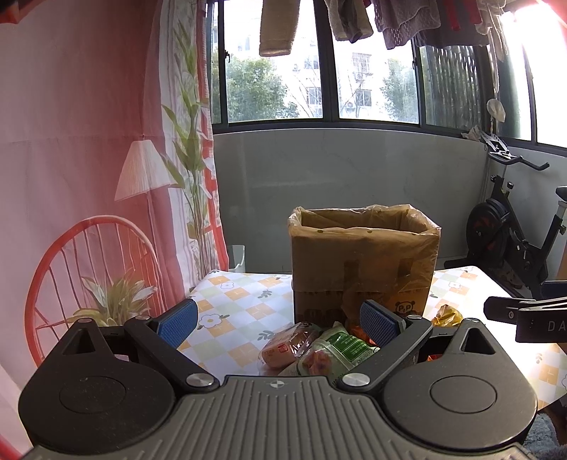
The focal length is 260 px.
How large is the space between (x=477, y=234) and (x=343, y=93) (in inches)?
56.38

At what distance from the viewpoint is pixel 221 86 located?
157.3 centimetres

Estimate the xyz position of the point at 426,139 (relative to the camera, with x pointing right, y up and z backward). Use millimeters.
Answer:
(1081, 721, -1603)

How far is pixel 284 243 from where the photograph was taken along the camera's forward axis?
185.2 cm

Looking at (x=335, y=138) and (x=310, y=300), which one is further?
(x=335, y=138)

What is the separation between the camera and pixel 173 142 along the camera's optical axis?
0.664 metres

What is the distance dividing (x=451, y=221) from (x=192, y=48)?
6.835 feet

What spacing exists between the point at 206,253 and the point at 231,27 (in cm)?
163.0

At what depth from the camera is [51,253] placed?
0.278 metres

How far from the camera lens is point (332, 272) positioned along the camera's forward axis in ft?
1.653

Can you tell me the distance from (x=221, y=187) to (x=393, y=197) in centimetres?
119.4

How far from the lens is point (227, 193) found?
1.715 m

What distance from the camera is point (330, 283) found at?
51.2 cm

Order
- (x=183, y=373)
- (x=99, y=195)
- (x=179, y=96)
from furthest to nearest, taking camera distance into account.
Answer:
(x=179, y=96) > (x=99, y=195) > (x=183, y=373)

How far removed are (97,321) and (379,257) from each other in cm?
52.9

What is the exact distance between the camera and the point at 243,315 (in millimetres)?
618

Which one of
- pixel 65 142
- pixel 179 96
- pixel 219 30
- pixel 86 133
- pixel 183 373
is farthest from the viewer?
pixel 219 30

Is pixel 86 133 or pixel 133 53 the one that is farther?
pixel 133 53

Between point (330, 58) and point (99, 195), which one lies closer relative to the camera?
point (99, 195)

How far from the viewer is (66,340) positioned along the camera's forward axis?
6.8 centimetres

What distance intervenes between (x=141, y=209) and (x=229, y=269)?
645 millimetres

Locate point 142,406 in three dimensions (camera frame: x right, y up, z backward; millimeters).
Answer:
(-31, -38, -46)

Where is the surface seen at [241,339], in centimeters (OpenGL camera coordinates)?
(-7.6, -21.4, -53.4)
